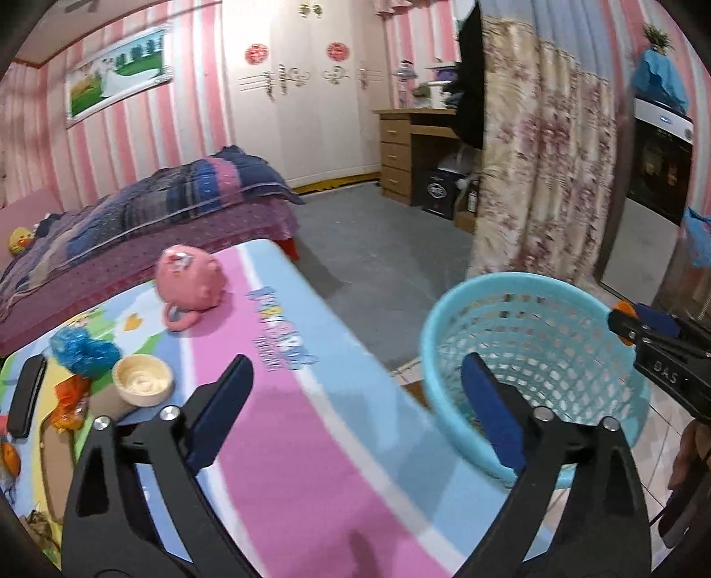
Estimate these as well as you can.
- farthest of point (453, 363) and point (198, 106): point (198, 106)
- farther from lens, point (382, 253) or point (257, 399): point (382, 253)
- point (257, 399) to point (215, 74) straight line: 3089 mm
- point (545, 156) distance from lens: 551 mm
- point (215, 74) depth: 1906 mm
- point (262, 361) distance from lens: 234 mm
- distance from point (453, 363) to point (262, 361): 217 mm
